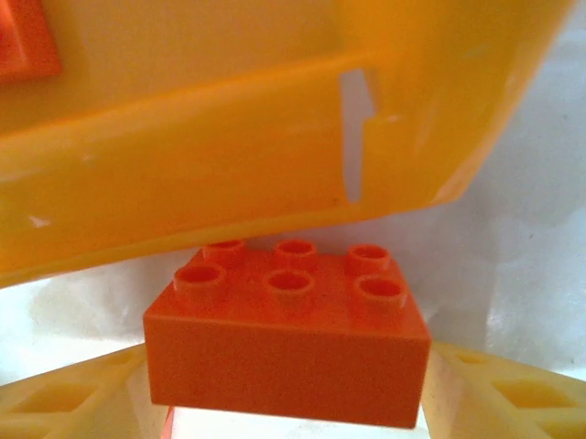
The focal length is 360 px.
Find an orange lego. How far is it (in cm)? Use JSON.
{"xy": [291, 329], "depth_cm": 5.8}
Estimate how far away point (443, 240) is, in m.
0.085
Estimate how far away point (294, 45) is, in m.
0.074
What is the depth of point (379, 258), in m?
0.073
